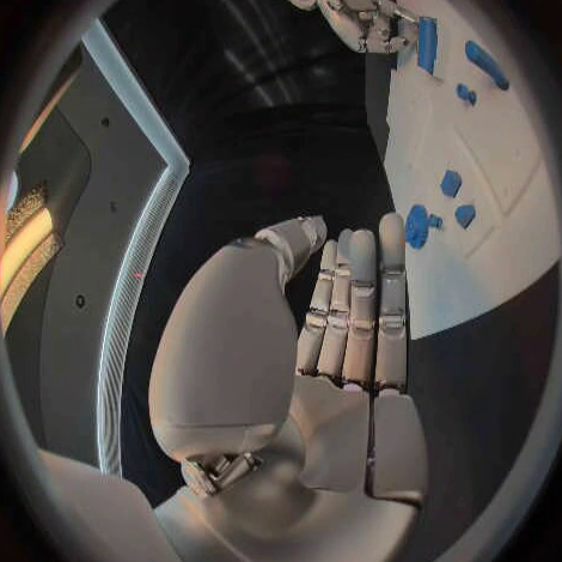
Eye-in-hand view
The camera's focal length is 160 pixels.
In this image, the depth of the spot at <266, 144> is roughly 1.068 m.
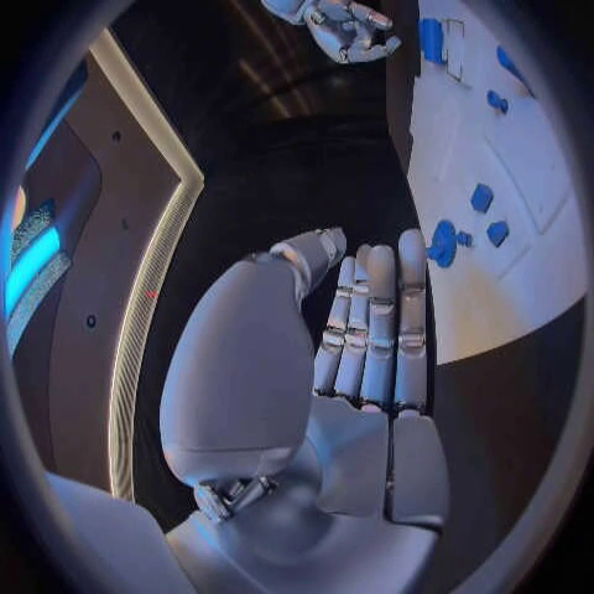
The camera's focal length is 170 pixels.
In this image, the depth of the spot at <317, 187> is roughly 0.887 m.
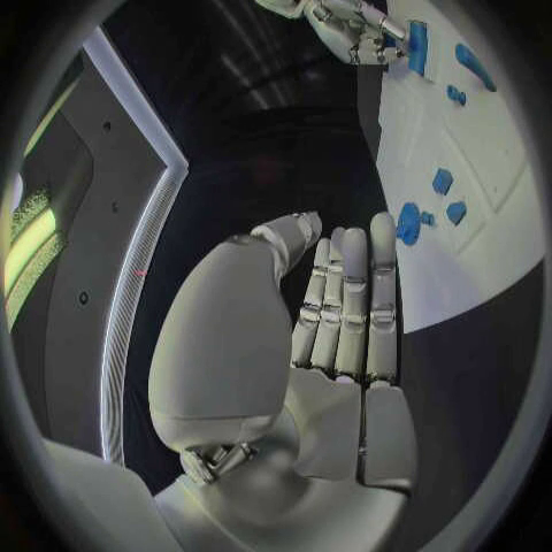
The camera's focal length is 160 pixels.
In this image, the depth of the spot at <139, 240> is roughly 1.102 m.
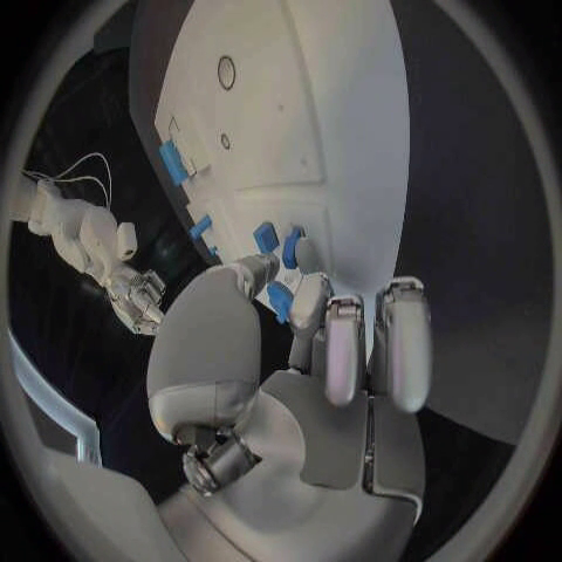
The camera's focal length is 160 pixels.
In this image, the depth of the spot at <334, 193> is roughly 0.095 m.
